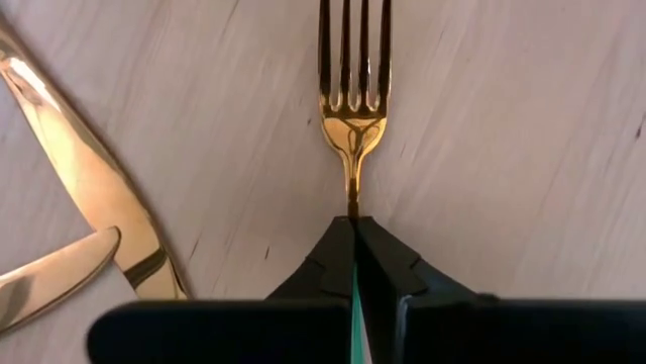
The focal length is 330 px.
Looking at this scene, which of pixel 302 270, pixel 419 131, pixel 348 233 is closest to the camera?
pixel 302 270

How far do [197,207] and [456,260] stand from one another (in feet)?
0.299

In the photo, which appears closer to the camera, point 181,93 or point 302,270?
point 302,270

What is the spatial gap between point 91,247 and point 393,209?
105mm

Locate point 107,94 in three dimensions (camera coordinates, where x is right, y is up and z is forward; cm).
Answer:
(-7.3, 3.0, 11.0)

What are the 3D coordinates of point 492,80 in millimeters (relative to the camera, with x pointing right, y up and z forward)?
(57, 34, 109)

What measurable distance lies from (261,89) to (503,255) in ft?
0.328

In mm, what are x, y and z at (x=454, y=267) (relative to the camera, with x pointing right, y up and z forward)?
(46, -30, 112)

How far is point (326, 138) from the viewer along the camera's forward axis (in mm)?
107

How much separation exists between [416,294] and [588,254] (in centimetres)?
9.1

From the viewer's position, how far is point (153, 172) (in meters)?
0.112

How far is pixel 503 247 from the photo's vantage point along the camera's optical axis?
0.366 feet

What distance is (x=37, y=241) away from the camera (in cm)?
11.3

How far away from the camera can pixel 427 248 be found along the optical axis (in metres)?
0.112

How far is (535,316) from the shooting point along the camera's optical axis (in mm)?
33

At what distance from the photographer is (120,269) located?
0.370ft

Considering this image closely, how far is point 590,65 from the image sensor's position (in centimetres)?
10.8

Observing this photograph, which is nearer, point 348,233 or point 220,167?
point 348,233

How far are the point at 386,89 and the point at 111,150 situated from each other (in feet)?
0.313

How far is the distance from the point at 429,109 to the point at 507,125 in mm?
27

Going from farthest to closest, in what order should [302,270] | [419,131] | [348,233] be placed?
[419,131] > [348,233] > [302,270]

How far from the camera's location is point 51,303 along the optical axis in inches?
4.50

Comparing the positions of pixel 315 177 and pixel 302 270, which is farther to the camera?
pixel 315 177
